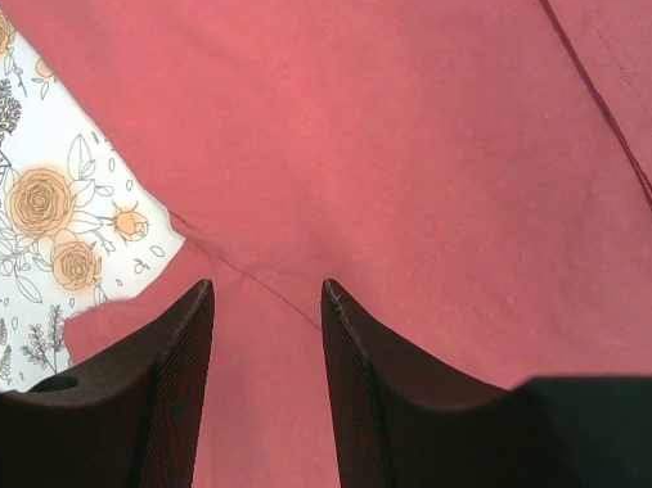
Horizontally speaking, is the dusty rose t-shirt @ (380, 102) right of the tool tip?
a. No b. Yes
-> b
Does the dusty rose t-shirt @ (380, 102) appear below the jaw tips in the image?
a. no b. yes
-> a
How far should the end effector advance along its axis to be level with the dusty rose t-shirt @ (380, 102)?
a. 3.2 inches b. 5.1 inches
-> b
